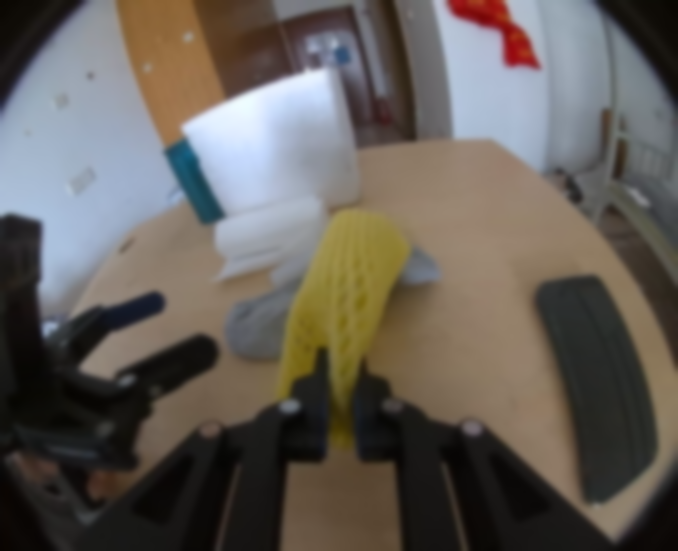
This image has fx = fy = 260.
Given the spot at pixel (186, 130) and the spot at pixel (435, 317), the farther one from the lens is the spot at pixel (186, 130).
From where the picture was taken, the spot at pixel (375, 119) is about 330.5 centimeters away.
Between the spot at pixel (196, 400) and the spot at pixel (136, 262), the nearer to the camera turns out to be the spot at pixel (196, 400).
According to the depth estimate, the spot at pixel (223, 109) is 19.8 centimeters from the camera.
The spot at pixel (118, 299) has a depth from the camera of 30.4 centimeters.
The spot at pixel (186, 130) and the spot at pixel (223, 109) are 5.4 centimeters apart.
